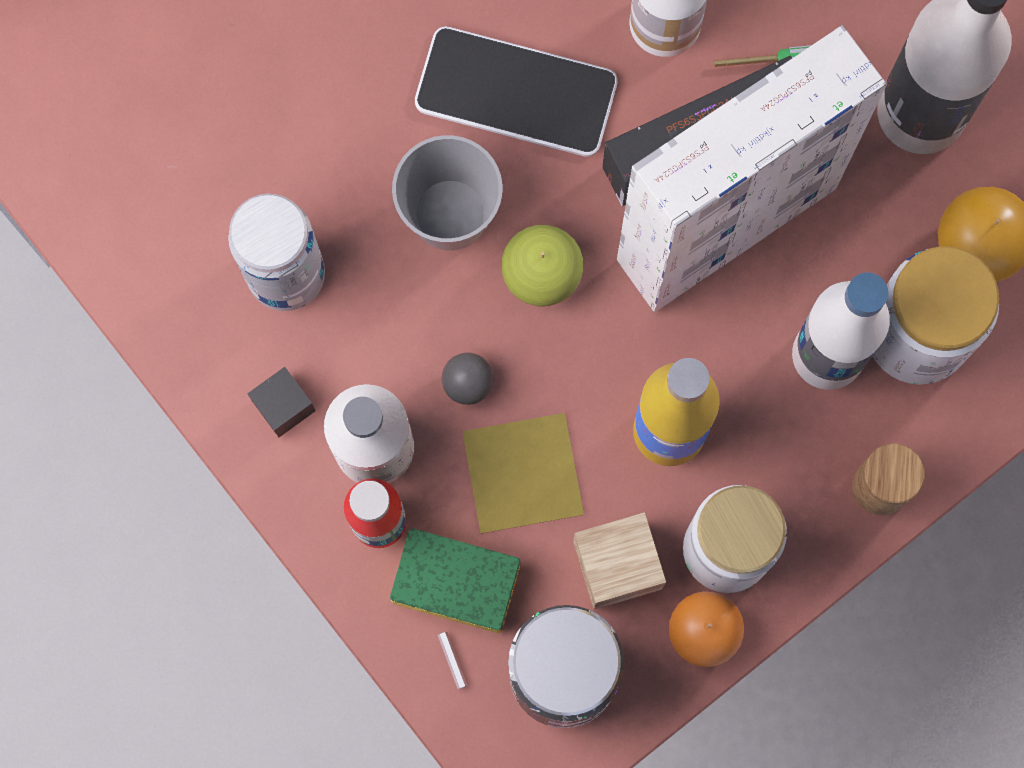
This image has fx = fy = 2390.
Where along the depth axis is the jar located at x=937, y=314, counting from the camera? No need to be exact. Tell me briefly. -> Roughly 1.8 meters from the viewpoint.
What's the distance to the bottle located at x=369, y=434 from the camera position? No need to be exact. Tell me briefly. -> 1.8 meters or so.
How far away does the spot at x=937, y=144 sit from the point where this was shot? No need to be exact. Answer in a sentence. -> It's roughly 2.0 meters from the lens.
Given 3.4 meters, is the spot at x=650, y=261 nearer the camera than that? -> yes
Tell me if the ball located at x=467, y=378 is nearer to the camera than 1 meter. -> no
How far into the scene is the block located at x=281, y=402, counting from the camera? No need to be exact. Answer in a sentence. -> It's about 1.9 meters away.
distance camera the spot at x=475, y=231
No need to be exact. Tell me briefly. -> 1.9 meters.
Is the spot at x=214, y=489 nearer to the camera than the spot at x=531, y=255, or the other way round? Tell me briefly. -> The spot at x=531, y=255, by the look of it.
